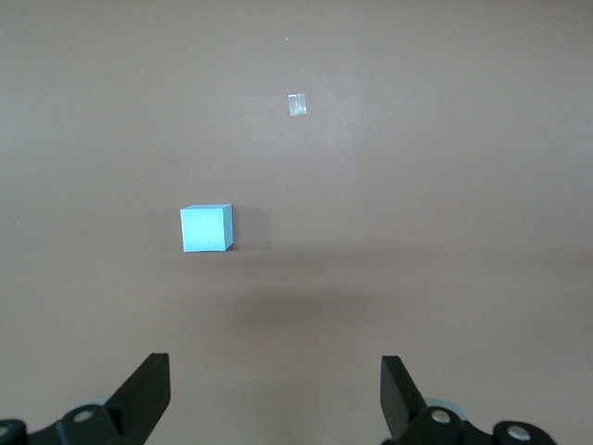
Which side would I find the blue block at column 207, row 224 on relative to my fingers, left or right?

left

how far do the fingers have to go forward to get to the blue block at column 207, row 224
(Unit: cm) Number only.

33.9

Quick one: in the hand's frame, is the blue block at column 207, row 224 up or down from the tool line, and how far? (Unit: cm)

up by 3.5

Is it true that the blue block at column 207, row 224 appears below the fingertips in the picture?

no

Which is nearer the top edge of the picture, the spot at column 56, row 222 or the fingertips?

the spot at column 56, row 222

